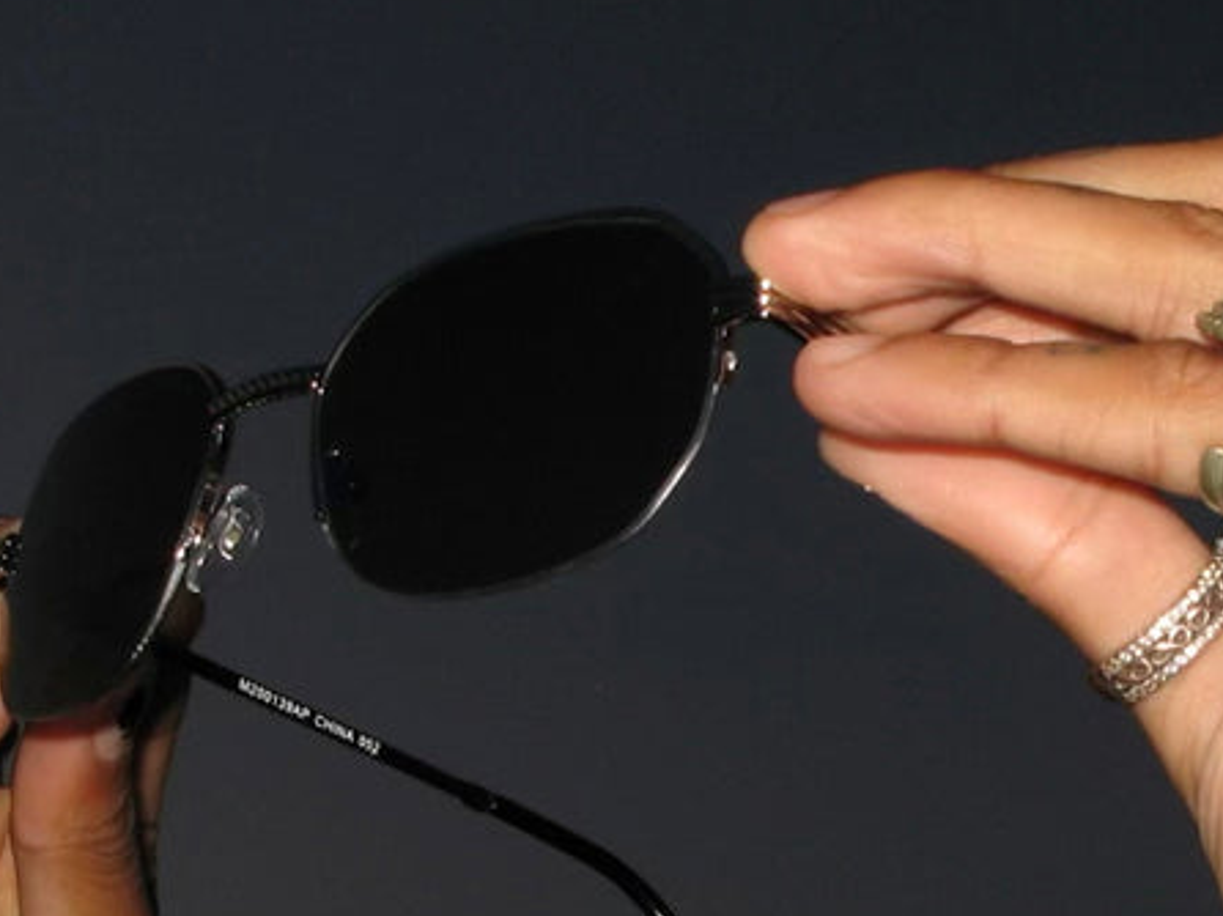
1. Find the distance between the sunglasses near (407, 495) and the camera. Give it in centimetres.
38.8 cm
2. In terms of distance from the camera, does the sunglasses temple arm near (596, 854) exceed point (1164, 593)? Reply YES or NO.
YES
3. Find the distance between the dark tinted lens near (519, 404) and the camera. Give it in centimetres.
37.5 cm
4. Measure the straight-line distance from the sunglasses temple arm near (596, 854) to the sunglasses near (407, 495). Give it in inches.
2.3 in
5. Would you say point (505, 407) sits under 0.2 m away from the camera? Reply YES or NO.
NO
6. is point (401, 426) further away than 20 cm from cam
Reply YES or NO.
YES
